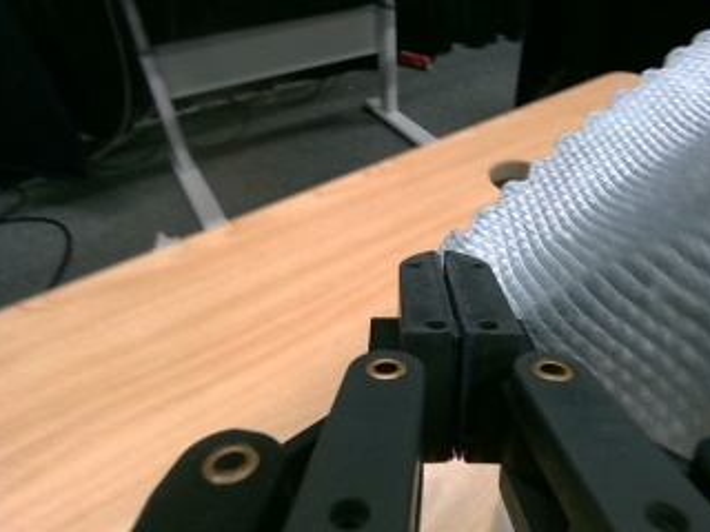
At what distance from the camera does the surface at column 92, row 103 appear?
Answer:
I'd estimate 164.6 centimeters.
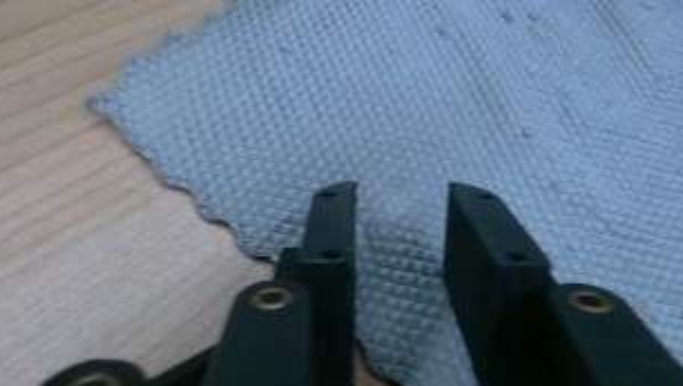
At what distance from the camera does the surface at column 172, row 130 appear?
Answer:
I'd estimate 10.7 centimeters.
